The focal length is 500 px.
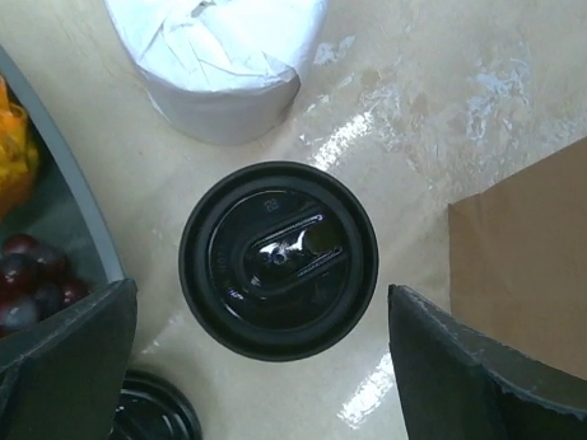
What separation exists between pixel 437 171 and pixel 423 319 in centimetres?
23.2

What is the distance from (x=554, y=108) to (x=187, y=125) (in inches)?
9.68

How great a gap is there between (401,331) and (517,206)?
134mm

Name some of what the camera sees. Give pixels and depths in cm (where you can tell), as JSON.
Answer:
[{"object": "takeout coffee", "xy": [278, 260], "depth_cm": 21.1}, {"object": "dark fruit tray", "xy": [63, 188]}]

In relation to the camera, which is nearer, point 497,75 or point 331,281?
point 331,281

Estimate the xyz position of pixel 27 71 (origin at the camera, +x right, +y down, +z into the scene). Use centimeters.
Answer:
(-17.1, -9.5, 31.2)

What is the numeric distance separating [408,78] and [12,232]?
0.890 ft

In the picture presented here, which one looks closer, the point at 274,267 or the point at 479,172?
the point at 274,267

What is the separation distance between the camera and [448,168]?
32.8 cm

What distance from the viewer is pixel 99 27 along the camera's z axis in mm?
318

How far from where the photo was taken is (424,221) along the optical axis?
32.4 cm

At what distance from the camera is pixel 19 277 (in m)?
0.245

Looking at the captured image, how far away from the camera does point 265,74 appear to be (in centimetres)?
21.4

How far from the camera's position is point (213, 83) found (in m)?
0.210

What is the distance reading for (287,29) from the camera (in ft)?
0.706

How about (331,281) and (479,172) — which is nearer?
(331,281)

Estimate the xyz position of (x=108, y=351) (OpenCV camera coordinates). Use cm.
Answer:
(-4.6, 3.3, 12.3)

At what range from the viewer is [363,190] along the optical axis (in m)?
0.323
